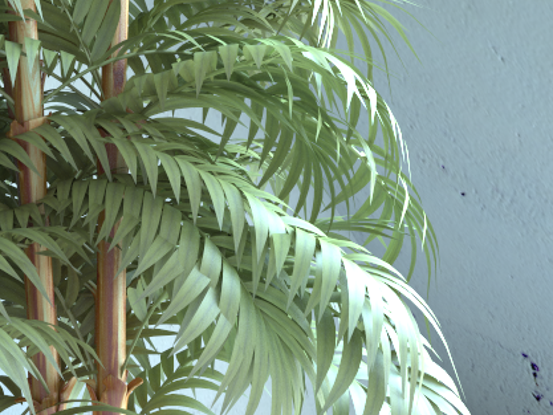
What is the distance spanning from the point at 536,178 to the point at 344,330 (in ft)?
4.64

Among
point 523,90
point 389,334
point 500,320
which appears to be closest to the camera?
point 389,334

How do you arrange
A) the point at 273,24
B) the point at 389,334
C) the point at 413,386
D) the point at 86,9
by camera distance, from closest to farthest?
the point at 413,386 → the point at 389,334 → the point at 86,9 → the point at 273,24

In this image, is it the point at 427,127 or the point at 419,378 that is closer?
the point at 419,378

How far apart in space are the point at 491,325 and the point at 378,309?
1.88 meters

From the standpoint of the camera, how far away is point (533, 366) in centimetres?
268

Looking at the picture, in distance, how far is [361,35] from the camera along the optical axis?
1.30m

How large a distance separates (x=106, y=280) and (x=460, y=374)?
6.44 ft

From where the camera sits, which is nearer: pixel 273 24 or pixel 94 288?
pixel 94 288

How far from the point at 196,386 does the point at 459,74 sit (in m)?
1.17

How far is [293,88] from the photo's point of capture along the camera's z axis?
1.09 metres

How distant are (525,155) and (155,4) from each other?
118 cm

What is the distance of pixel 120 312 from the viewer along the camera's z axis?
107cm

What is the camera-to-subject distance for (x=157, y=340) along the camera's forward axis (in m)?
2.43

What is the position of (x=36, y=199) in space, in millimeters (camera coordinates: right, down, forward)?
(-210, -7, 1017)

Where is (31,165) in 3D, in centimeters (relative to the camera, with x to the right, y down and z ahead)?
(-21, -4, 99)

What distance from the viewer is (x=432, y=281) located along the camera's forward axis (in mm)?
2698

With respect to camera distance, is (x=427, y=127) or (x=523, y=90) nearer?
(x=523, y=90)

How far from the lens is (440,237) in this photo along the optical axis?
2.56 meters

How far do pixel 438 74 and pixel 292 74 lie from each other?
1189mm

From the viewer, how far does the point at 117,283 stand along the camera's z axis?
3.50ft

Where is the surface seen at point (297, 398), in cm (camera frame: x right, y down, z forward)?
(2, 14, 90)

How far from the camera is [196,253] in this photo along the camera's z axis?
2.96ft
